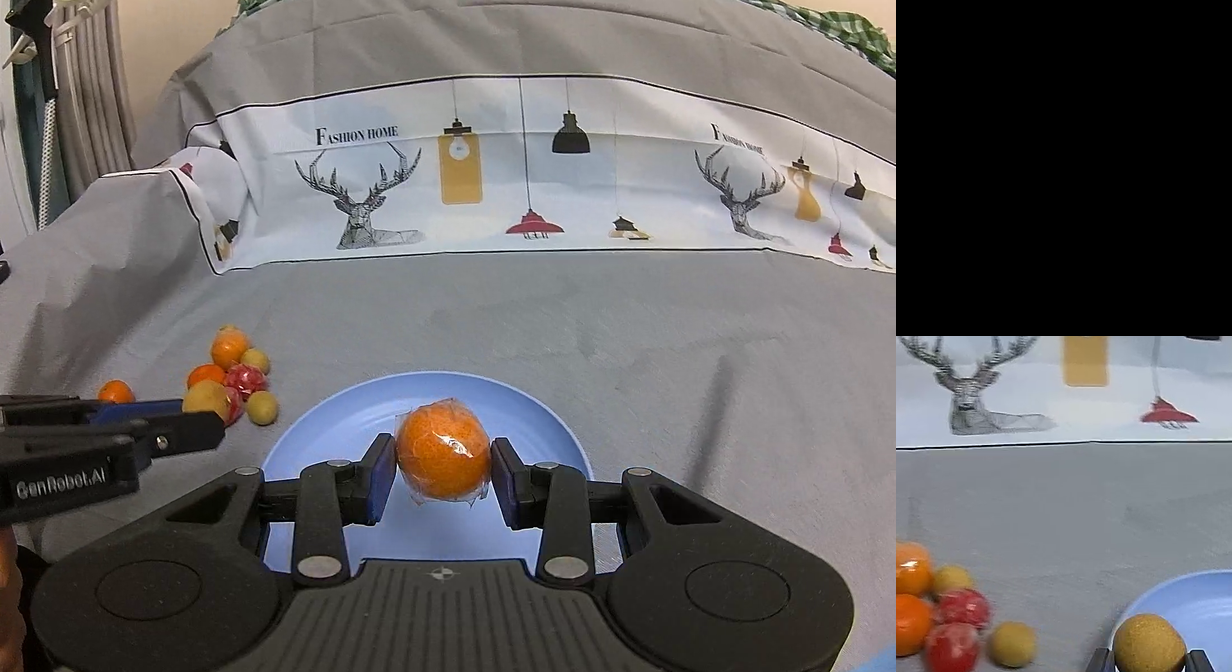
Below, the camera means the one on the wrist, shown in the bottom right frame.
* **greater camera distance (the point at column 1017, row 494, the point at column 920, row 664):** the point at column 1017, row 494
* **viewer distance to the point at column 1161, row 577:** 348 mm
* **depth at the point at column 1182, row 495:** 451 mm
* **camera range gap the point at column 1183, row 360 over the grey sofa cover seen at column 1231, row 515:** 213 mm
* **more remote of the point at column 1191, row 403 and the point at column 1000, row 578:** the point at column 1191, row 403
